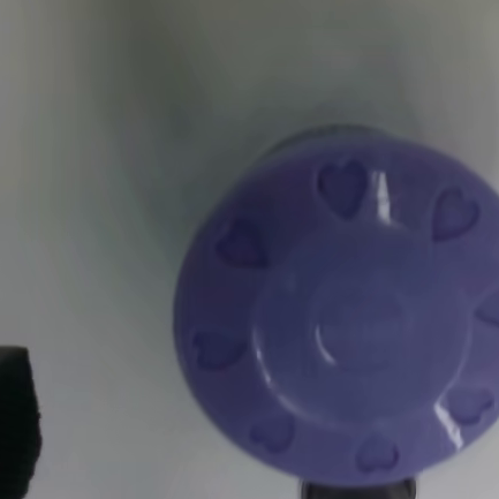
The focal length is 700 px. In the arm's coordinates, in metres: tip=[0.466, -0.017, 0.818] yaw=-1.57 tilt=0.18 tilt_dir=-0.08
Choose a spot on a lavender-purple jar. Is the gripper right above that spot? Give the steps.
Lavender-purple jar: pixel (357, 319)
Where the gripper would land: (324, 362)
Error right in the image: about 0.006 m
Error up in the image: about 0.009 m
Image right, in the arm's axes = (cos(yaw), sin(yaw)) = (cos(-1.57), sin(-1.57)) = (0.001, -1.000)
Image up, in the arm's axes = (-sin(yaw), cos(yaw)) = (1.000, 0.001)
Move = error right * image right + error up * image up = 0.006 * (0.001, -1.000) + 0.009 * (1.000, 0.001) = (0.009, -0.006) m
New position = tip + move = (0.466, -0.017) + (0.009, -0.006) = (0.475, -0.023) m
Distance to move = sqrt(0.009^2 + (-0.006)^2) = 0.011 m
Lined up (within 0.02 m)? 0.011 < 0.02, so yes
